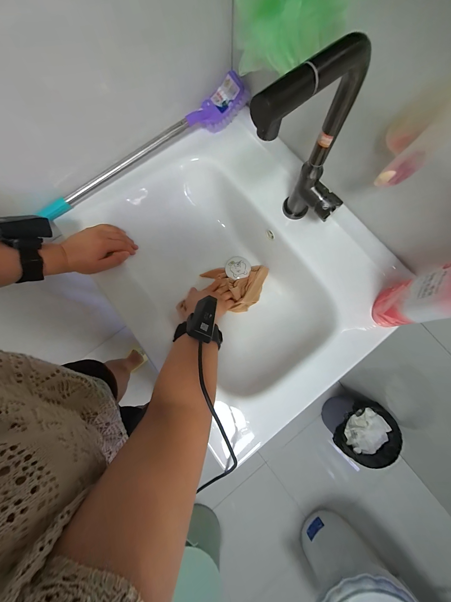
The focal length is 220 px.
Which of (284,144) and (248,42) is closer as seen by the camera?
(248,42)

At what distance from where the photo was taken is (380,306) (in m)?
0.399

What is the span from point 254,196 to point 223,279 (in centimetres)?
20.6

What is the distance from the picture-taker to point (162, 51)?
0.412 metres

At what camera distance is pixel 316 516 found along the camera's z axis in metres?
1.303

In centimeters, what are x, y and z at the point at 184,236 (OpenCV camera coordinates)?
(-10.2, -16.1, 54.7)

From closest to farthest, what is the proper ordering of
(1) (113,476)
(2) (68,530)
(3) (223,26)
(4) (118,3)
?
(2) (68,530)
(1) (113,476)
(4) (118,3)
(3) (223,26)

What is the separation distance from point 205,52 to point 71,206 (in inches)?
15.79

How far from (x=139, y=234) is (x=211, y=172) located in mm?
220

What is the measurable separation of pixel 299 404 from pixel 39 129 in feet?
2.193

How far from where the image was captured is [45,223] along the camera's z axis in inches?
13.91

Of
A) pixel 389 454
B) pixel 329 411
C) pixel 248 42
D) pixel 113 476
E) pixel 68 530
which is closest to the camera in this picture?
pixel 68 530

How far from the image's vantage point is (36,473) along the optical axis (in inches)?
6.13

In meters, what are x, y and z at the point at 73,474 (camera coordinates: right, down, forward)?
(-0.122, 0.139, 0.177)

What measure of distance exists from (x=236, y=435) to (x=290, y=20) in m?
0.555

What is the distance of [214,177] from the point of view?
0.500 meters

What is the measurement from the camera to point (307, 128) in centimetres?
43.1

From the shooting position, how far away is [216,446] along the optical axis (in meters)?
0.444

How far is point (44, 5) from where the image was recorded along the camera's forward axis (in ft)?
0.968

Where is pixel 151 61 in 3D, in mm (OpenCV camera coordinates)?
(-141, -457, 420)

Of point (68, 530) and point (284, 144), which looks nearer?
point (68, 530)

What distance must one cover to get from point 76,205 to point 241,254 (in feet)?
1.248
